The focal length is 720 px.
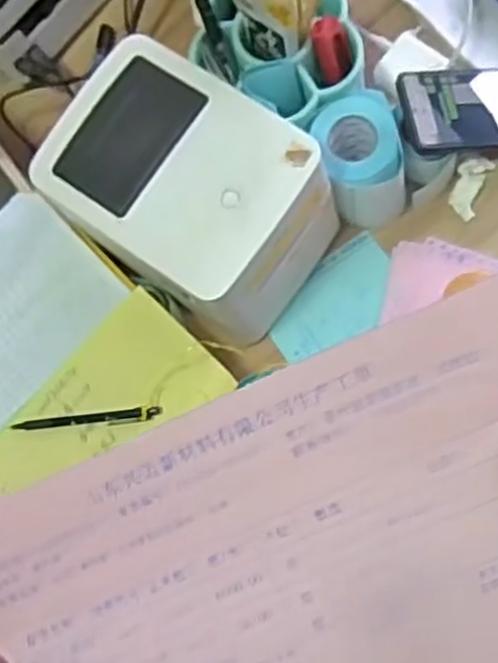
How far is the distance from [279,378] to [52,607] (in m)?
0.116

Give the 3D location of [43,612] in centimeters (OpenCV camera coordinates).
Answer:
(-7.2, 9.9, 25.4)

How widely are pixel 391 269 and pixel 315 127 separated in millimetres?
144

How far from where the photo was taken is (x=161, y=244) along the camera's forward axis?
62.9 cm

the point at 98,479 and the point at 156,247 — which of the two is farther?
the point at 156,247

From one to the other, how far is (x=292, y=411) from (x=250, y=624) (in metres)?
0.076

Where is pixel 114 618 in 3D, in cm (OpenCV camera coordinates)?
(-4.7, 10.1, 25.1)

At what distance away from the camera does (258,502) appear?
0.237 meters

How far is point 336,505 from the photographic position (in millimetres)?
235

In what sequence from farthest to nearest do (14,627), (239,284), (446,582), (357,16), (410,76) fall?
(357,16)
(410,76)
(239,284)
(14,627)
(446,582)

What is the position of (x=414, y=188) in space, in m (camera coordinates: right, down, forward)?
(0.163, -0.135, 0.721)

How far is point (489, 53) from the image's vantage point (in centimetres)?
75.9

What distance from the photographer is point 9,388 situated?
2.374ft

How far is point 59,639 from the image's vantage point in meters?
0.255

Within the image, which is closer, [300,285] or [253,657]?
[253,657]

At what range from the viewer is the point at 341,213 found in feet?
2.339

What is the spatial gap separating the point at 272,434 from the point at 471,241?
539 millimetres

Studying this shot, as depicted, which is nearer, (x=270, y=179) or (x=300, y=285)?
(x=270, y=179)

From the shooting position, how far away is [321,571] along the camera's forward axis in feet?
0.772

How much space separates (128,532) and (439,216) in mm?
549

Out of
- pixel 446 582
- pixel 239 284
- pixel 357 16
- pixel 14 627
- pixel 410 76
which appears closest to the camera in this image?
pixel 446 582

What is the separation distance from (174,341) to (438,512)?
1.504 ft

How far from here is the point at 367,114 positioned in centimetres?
67.3
